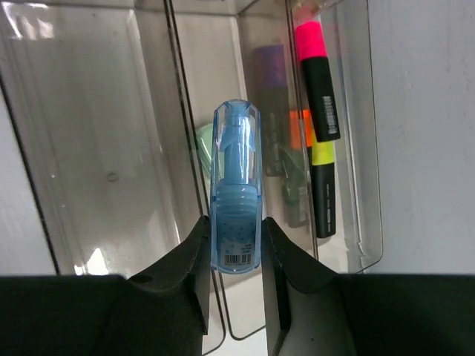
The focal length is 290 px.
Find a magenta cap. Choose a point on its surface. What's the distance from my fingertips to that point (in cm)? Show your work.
Where the fingertips would meet: at (237, 224), depth ≈ 14.9 cm
Magenta cap: at (309, 33), depth ≈ 24.7 cm
Ahead = object depth - fingertip depth = 24.7 - 14.9 = 9.8 cm
Right of the fingertips ≈ 5.9 cm
Down from the fingertips ≈ -14.8 cm
Straight-line distance = sqrt(ahead^2 + right^2 + down^2) = sqrt(9.8^2 + 5.9^2 + (-14.8)^2) = 18.7 cm
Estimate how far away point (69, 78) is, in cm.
17.8
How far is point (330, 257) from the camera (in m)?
0.309
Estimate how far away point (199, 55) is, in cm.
21.8
